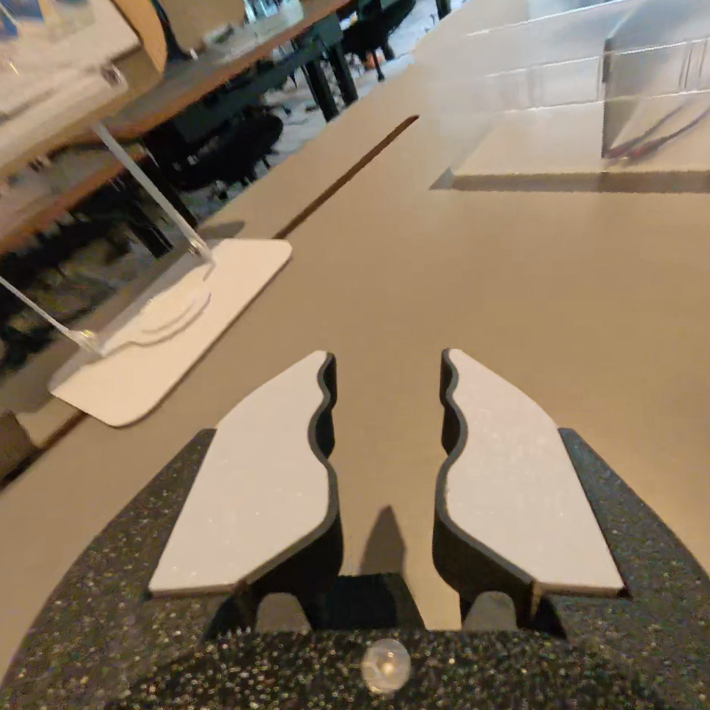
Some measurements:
how far away is the tan table seen at (x=483, y=273) from the camera in this shot
Report lengths in cm.

28.1

Give an estimate of the distance between pixel (x=663, y=473) and pixel (x=690, y=413). Report lengths in cm.

3.3

Out of pixel (x=239, y=136) and pixel (x=663, y=473), which one is the farther away?

pixel (x=239, y=136)

How far from the camera would you say pixel (x=197, y=390) is? Report lengths in cm.

31.7

Of pixel (x=451, y=103) and pixel (x=188, y=307), which lies nearer to the camera?

pixel (x=451, y=103)

Please report the distance between the lens and pixel (x=131, y=313). Report lengths in cm.

44.2

Checking: how far is the tan table seen at (x=483, y=273) from pixel (x=451, y=103)? Report lengths in cm.

15.5

How far does the camera sit from pixel (x=690, y=413)? Report lengths in cm.

16.3

